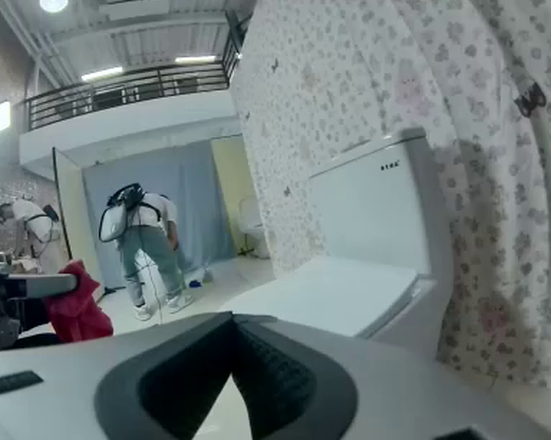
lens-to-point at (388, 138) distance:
0.44 m.
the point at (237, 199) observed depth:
3.05 m.
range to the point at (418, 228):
0.44 m.
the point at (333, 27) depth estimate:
0.66 m.
